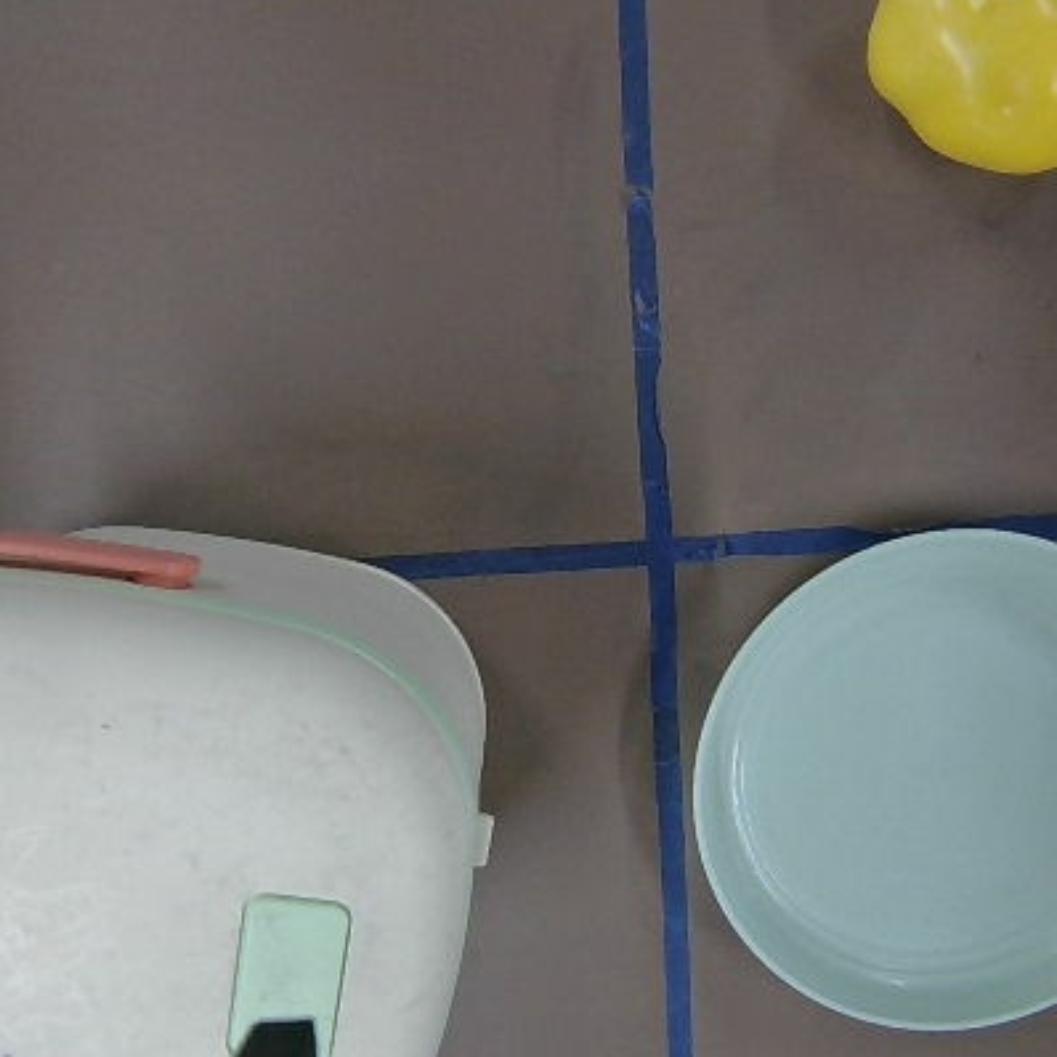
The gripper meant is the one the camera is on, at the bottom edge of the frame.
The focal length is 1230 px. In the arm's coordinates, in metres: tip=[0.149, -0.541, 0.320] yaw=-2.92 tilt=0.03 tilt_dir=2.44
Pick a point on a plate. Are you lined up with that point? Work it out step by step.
Plate: pixel (952, 763)
Where the gripper would land: (614, 645)
Gap right in the picture ≈ 0.133 m
Gap up in the picture ≈ -0.048 m
Picture right, in the arm's axes = (cos(yaw), sin(yaw)) = (cos(-2.92), sin(-2.92)) = (-0.976, -0.220)
Picture up, in the arm's axes = (-sin(yaw), cos(yaw)) = (0.220, -0.976)
Move = gap right · picture right + gap up · picture up = 0.133 · (-0.976, -0.220) + (-0.048) · (0.220, -0.976) = (-0.140, 0.018) m
Target = tip + move = (0.149, -0.541) + (-0.140, 0.018) = (0.009, -0.523) m
Distance to move = √((-0.140)² + 0.018²) = 0.141 m
Lined up (within 0.02 m)? 0.141 ≥ 0.02, so no
